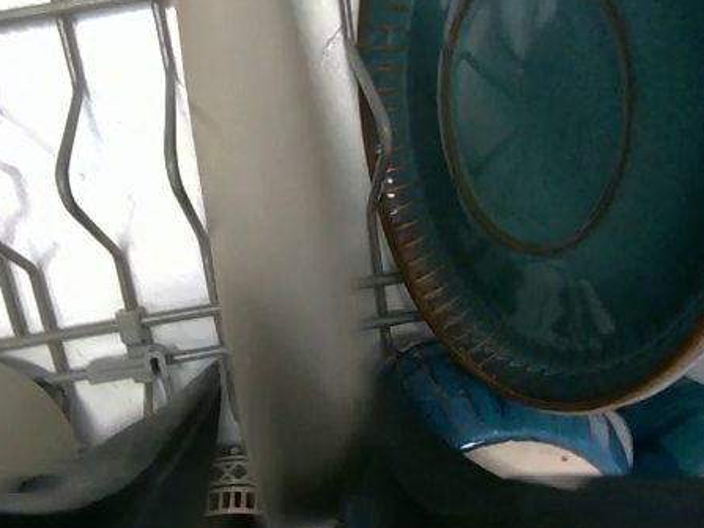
**Please report the distance between the lens and point (564,509). No need to be exact.**
4 cm

**At what distance from the camera does point (117,314) appear? No need to be exact.**
21 cm

**Looking at this photo, is point (454,95) farther from the camera than point (51,495)?**
yep

**Is the distance from the camera to point (610,454) greater than the distance to point (408,505)?**
yep

**please estimate depth for point (54,115)
No need to be exact.**
19 cm

**Could you work out the distance between point (117,314) and point (54,115)? No need to be exact.**
7 cm

